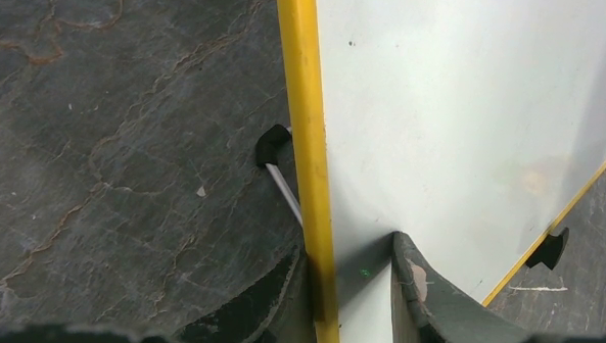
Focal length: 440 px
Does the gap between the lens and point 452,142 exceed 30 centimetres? no
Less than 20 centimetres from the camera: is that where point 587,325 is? no
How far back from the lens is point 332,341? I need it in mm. roughly 139 millimetres
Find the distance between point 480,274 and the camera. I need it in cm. roughly 21.7 centimetres
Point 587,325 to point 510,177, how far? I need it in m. roughly 0.214 metres
